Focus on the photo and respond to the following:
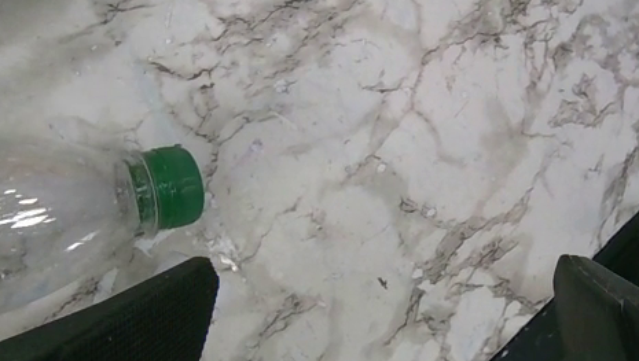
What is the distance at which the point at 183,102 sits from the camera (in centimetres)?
28.3

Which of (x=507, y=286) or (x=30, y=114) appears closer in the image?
(x=30, y=114)

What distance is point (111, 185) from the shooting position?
250 millimetres

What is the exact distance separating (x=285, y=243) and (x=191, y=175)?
84 mm

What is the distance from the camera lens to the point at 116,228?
9.67 inches

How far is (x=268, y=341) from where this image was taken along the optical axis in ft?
0.984

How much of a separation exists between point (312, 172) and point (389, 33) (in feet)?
0.317

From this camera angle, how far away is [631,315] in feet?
0.313

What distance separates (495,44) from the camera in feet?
1.287

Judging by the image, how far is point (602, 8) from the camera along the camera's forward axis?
0.461 metres

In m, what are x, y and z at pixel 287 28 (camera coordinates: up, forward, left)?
(0.078, 0.312, 0.015)

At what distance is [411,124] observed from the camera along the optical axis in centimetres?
35.1

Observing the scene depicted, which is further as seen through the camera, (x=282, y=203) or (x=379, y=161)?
(x=379, y=161)

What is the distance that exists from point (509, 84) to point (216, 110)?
0.689 feet

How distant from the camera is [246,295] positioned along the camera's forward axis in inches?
11.63

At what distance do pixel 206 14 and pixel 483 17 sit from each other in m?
0.190

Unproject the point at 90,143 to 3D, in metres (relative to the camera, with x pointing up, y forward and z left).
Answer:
(0.015, 0.262, 0.093)

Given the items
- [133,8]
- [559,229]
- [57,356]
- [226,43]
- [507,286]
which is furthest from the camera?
[559,229]

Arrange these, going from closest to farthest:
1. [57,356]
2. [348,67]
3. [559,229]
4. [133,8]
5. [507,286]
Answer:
[57,356]
[133,8]
[348,67]
[507,286]
[559,229]

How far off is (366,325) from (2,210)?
0.186m

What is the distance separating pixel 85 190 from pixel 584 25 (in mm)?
379

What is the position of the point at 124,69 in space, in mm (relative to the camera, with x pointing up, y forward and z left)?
(47, 270, 82)

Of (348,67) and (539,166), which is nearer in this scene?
(348,67)
